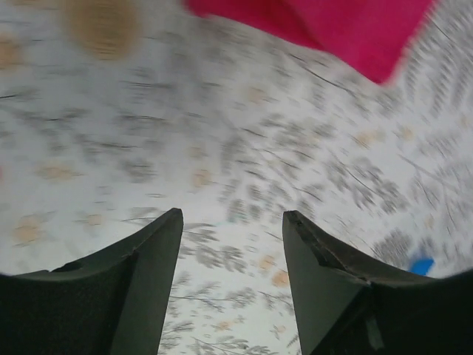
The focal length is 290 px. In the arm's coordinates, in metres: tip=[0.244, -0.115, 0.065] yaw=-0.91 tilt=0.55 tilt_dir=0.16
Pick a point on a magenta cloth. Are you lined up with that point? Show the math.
Magenta cloth: at (366, 32)
Going straight down, the gripper lands at: (208, 175)
Gap right in the picture ≈ 0.096 m
Gap up in the picture ≈ 0.091 m
Picture right, in the arm's axes = (cos(yaw), sin(yaw)) = (cos(-0.91), sin(-0.91)) = (0.614, -0.790)
Picture up, in the arm's axes = (-sin(yaw), cos(yaw)) = (0.790, 0.614)
Move = gap right · picture right + gap up · picture up = 0.096 · (0.614, -0.790) + 0.091 · (0.790, 0.614) = (0.131, -0.020) m
Target = tip + move = (0.244, -0.115) + (0.131, -0.020) = (0.375, -0.135) m
Length of the move = √(0.131² + (-0.020)²) = 0.133 m
Lined up (within 0.02 m)? 0.133 ≥ 0.02, so no
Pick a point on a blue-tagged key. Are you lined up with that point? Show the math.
Blue-tagged key: at (421, 266)
Going straight down, the gripper lands at: (208, 175)
Gap right in the picture ≈ 0.221 m
Gap up in the picture ≈ -0.124 m
Picture right, in the arm's axes = (cos(yaw), sin(yaw)) = (cos(-0.91), sin(-0.91)) = (0.614, -0.790)
Picture up, in the arm's axes = (-sin(yaw), cos(yaw)) = (0.790, 0.614)
Move = gap right · picture right + gap up · picture up = 0.221 · (0.614, -0.790) + (-0.124) · (0.790, 0.614) = (0.038, -0.251) m
Target = tip + move = (0.244, -0.115) + (0.038, -0.251) = (0.282, -0.366) m
Length of the move = √(0.038² + (-0.251)²) = 0.254 m
Lined up (within 0.02 m)? 0.254 ≥ 0.02, so no
